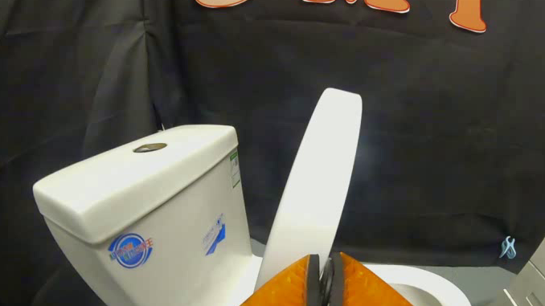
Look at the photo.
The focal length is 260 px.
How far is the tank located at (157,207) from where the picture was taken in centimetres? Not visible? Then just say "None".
26.9 centimetres
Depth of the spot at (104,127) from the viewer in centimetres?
92.2 centimetres
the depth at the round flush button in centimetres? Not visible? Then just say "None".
34.9 centimetres
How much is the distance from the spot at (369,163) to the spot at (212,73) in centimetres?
77.3 centimetres
